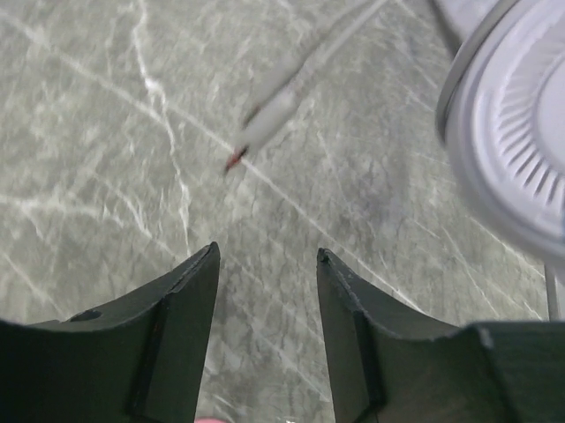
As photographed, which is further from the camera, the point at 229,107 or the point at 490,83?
the point at 229,107

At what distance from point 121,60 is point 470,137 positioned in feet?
1.12

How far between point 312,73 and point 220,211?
0.21m

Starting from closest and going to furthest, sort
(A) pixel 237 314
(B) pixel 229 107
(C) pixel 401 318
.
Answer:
(C) pixel 401 318 < (A) pixel 237 314 < (B) pixel 229 107

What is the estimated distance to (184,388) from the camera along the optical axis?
0.10 m

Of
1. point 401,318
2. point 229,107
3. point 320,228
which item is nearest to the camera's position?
point 401,318

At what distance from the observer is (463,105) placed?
4.03 inches

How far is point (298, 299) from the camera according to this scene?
27.3 centimetres

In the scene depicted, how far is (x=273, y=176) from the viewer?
0.32 m

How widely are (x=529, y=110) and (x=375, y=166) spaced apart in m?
0.26

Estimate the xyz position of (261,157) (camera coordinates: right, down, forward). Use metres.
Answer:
(-0.018, -0.053, 0.325)

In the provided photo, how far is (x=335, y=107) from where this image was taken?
0.38 meters

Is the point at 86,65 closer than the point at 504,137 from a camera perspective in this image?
No

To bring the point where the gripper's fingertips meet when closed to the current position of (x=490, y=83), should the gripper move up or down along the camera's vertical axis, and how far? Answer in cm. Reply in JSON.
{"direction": "up", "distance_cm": 5.5}

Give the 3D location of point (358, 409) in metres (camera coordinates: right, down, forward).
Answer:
(0.018, 0.045, 0.079)

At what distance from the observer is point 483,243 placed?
1.128 ft

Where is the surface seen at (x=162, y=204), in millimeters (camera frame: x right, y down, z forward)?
(-96, -8, 281)

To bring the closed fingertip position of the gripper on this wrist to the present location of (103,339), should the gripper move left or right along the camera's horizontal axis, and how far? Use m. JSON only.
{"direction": "left", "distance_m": 0.023}

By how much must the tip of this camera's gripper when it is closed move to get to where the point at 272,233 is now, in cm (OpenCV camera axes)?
(-0.2, -0.1, 14.3)

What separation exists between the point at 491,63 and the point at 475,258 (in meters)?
0.28

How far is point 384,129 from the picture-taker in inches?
15.00

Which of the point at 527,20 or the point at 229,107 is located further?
the point at 229,107

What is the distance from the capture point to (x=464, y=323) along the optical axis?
299mm

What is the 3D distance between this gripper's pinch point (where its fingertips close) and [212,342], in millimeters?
127

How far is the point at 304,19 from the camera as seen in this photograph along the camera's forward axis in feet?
1.43

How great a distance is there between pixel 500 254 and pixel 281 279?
230 mm

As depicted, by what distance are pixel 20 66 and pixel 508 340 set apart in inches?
15.70
